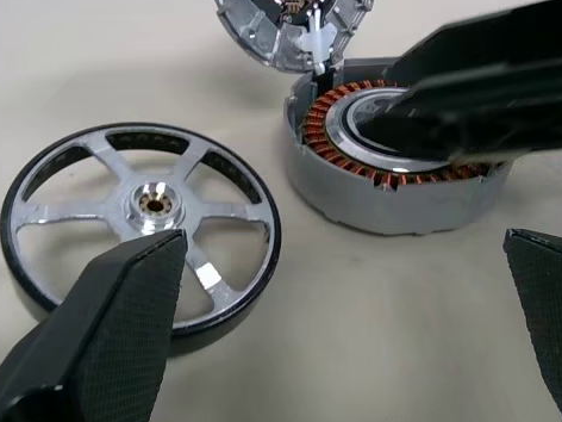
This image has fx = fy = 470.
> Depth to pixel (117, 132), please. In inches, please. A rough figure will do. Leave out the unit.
7
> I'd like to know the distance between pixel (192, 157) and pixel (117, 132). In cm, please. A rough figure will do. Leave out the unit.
3
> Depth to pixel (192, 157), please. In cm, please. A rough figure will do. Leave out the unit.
17
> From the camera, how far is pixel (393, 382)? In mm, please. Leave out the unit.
133
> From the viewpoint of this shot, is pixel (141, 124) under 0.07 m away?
no
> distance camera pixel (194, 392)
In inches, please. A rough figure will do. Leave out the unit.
5
